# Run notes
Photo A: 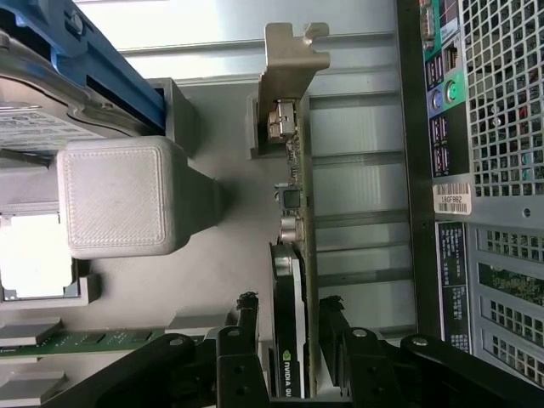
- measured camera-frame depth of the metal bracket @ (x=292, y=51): 9.7 centimetres
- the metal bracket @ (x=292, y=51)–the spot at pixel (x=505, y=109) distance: 10.5 centimetres
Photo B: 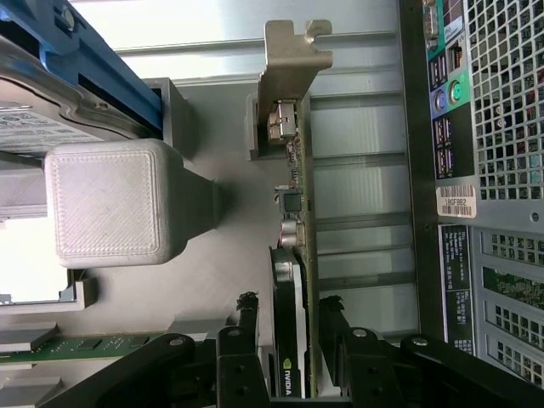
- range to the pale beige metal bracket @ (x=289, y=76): 10.2 centimetres
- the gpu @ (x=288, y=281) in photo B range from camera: 14.0 centimetres
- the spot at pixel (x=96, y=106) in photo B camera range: 11.9 centimetres
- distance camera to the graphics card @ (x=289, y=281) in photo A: 14.3 centimetres
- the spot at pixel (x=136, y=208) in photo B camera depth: 7.2 centimetres
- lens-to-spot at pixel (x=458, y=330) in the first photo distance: 21.0 centimetres
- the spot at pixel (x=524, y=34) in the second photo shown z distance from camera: 13.0 centimetres
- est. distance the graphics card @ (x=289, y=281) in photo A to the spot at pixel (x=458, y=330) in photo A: 13.7 centimetres
